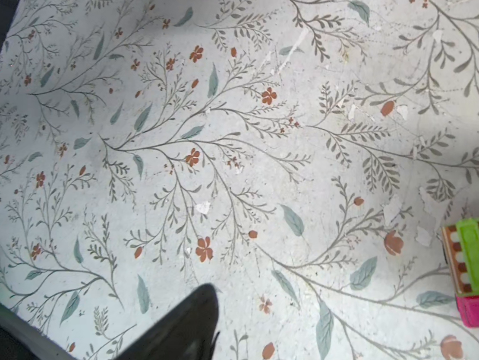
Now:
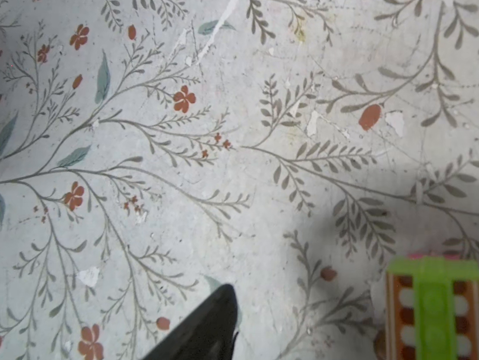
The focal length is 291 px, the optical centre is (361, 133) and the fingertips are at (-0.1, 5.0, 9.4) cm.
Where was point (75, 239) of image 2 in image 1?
[193, 184]
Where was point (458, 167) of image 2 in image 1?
[438, 138]
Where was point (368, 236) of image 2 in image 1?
[383, 178]
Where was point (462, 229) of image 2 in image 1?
[438, 174]
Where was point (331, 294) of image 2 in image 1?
[360, 213]
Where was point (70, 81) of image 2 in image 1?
[190, 83]
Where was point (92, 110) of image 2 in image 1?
[205, 102]
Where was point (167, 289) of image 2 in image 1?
[256, 213]
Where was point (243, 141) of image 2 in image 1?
[307, 122]
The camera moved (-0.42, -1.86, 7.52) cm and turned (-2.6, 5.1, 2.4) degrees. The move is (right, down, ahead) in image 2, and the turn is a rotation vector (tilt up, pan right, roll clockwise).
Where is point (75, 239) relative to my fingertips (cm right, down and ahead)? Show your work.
In image 1: (193, 184)
Lens distortion: small
Corrected for the turn = (193, 184) rotated by (2.6, -5.1, -2.4) degrees = (160, 181)
Shift in x = 160 - 75 = 85 px
Pixels from centre = 160 - 361 = -201 px
Depth = (focal length * move right - pixels from centre * move ahead) / shift = (291 * (-0.42) - (-201) * 7.52) / 85 = (-122.22 - (-1511.52)) / 85 = 1389.3 / 85 = 16.3 cm
Right of the camera: about -16.1 cm
Down from the camera: about 5.6 cm
Offset = (right, down, depth) - fingertips = (-16.1, 5.6, 16.3) - (-0.1, 5.0, 9.4) = (-16.0, 0.6, 6.9) cm
Between the fingers? no
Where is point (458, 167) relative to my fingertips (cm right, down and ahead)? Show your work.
In image 1: (438, 138)
Lens distortion: small
Corrected for the turn = (438, 138) rotated by (2.6, -5.1, -2.4) degrees = (411, 122)
Shift in x = 411 - 458 = -47 px
Pixels from centre = 411 - 361 = 50 px
Depth = (focal length * move right - pixels from centre * move ahead) / shift = (291 * (-0.42) - 50 * 7.52) / (-47) = (-122.22 - 376) / (-47) = -498.22 / (-47) = 10.6 cm
Right of the camera = (x - centre x) * depth / focal length = (458 - 361) * 10.6 / 291 = 3.5 cm
Down from the camera = (y - centre y) * depth / focal length = (167 - 133) * 10.6 / 291 = 1.2 cm
Offset = (right, down, depth) - fingertips = (3.5, 1.2, 10.6) - (-0.1, 5.0, 9.4) = (3.6, -3.8, 1.2) cm
Between the fingers? no
